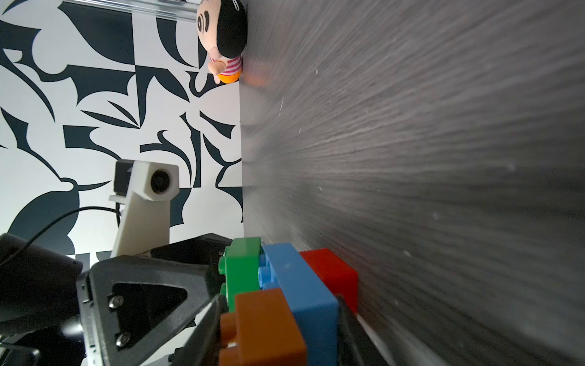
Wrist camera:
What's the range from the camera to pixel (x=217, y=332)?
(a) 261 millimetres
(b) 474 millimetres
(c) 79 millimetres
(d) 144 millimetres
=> (c)
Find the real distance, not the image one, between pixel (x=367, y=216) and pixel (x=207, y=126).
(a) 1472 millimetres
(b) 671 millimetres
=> (b)
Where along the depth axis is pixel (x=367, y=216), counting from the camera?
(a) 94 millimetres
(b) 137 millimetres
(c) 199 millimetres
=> (a)
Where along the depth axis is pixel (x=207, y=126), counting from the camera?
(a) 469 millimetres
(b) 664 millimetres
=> (b)
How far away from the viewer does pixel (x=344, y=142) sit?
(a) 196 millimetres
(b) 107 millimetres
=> (b)
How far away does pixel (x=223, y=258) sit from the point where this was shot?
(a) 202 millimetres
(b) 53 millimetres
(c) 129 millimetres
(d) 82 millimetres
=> (c)
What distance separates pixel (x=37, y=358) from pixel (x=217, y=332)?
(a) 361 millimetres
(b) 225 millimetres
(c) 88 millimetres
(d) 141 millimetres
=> (b)
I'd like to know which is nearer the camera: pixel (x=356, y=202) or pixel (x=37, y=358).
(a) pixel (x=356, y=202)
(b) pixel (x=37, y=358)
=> (a)
